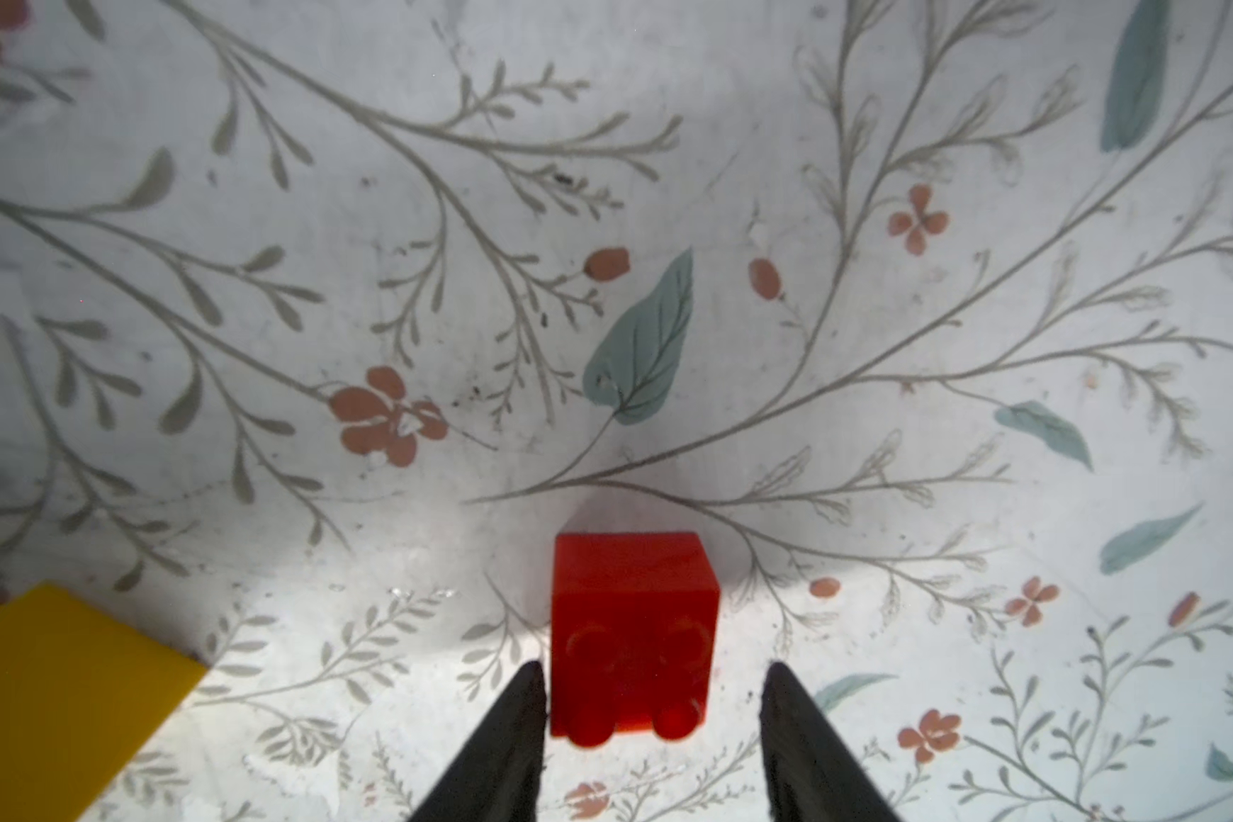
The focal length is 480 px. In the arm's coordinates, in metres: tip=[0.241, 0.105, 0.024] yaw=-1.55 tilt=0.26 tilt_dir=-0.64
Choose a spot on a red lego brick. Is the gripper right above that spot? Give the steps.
Red lego brick: at (635, 586)
Where the gripper would land: (662, 689)
Offset right in the picture ≈ -0.006 m
Offset up in the picture ≈ 0.023 m
Picture right, in the arm's axes = (cos(yaw), sin(yaw)) = (cos(-1.55), sin(-1.55)) = (0.021, -1.000)
Picture up, in the arm's axes = (-sin(yaw), cos(yaw)) = (1.000, 0.021)
Move = offset right · picture right + offset up · picture up = -0.006 · (0.021, -1.000) + 0.023 · (1.000, 0.021) = (0.023, 0.006) m
Target = tip + move = (0.241, 0.105) + (0.023, 0.006) = (0.264, 0.111) m
Length of the move = √(0.023² + 0.006²) = 0.024 m
Lined up (within 0.02 m)? 0.024 ≥ 0.02, so no
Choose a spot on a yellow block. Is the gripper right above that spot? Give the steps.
Yellow block: at (130, 689)
Where the gripper would land: (662, 689)
Offset right in the picture ≈ -0.099 m
Offset up in the picture ≈ 0.004 m
Picture right, in the arm's axes = (cos(yaw), sin(yaw)) = (cos(-1.55), sin(-1.55)) = (0.021, -1.000)
Picture up, in the arm's axes = (-sin(yaw), cos(yaw)) = (1.000, 0.021)
Move = offset right · picture right + offset up · picture up = -0.099 · (0.021, -1.000) + 0.004 · (1.000, 0.021) = (0.002, 0.099) m
Target = tip + move = (0.241, 0.105) + (0.002, 0.099) = (0.243, 0.204) m
Length of the move = √(0.002² + 0.099²) = 0.099 m
Lined up (within 0.02 m)? 0.099 ≥ 0.02, so no
